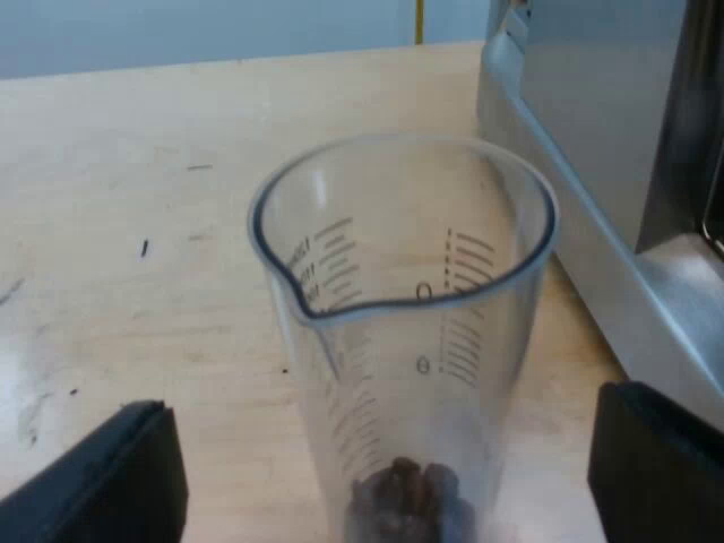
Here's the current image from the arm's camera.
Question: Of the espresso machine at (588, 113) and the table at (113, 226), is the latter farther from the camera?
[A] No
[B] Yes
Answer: B

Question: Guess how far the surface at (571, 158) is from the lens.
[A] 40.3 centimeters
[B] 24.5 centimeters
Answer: B

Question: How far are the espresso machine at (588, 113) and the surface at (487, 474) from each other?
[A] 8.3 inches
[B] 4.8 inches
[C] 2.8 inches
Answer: B

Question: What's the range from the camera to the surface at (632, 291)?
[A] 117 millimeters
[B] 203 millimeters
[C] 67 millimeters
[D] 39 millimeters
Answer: B

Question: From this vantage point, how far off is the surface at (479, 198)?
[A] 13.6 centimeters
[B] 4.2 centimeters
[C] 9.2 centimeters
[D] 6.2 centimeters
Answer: A

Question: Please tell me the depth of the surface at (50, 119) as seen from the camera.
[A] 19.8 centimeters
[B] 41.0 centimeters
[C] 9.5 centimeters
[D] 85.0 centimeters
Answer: B

